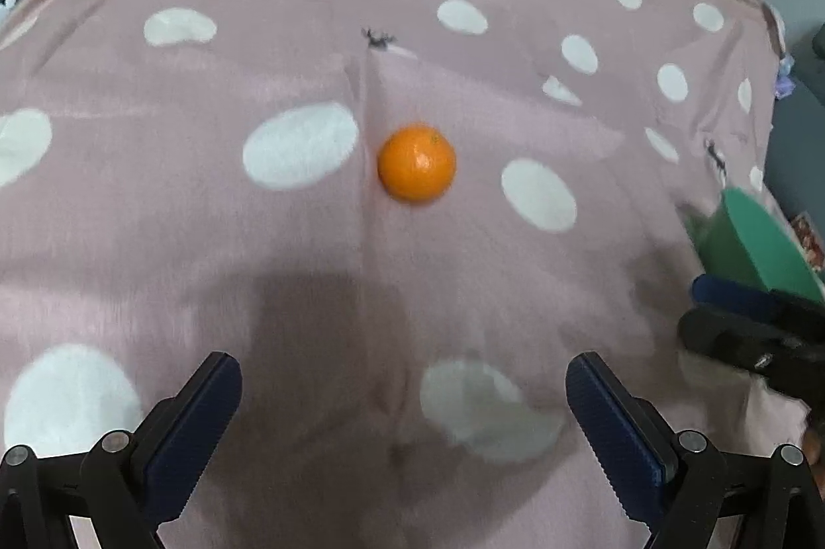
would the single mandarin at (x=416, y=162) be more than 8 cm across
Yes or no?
no
